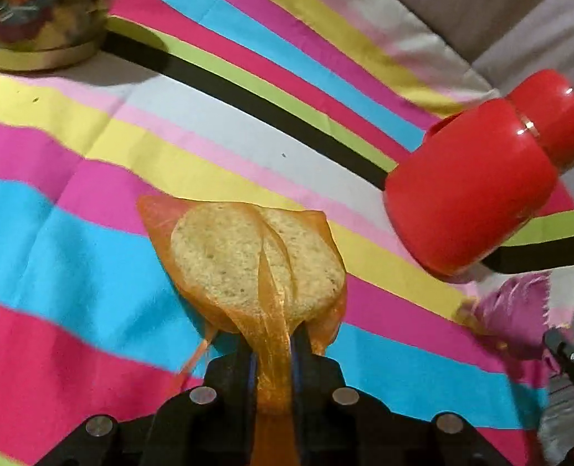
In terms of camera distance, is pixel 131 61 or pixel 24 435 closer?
pixel 24 435

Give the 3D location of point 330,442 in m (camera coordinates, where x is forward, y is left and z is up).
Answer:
(0.068, -0.011, -0.048)

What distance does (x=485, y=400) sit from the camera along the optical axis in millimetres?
275

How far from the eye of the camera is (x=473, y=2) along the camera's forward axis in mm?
391

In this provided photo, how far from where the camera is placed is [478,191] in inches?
10.37

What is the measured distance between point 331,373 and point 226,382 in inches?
1.17

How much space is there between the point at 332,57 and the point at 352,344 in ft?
1.376

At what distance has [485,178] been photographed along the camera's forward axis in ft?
0.843

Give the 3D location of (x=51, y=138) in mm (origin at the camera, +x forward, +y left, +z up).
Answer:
(172, 147, 61)

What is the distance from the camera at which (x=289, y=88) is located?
377mm

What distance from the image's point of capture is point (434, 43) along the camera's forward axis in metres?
0.454

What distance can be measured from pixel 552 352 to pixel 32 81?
47.4cm

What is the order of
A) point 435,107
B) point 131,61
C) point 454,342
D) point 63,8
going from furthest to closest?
1. point 435,107
2. point 454,342
3. point 131,61
4. point 63,8

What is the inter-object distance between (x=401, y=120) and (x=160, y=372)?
0.507 metres

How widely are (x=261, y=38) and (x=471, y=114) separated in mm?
290

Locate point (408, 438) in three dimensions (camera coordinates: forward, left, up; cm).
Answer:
(6.7, -2.9, -4.8)

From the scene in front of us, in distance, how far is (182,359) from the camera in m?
0.151

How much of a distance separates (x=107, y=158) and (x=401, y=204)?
10.28 inches

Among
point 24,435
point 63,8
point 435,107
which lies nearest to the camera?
point 24,435

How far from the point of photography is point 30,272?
0.130 m

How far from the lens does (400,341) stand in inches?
9.87

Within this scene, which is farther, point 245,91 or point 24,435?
point 245,91

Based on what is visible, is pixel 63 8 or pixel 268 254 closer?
pixel 268 254
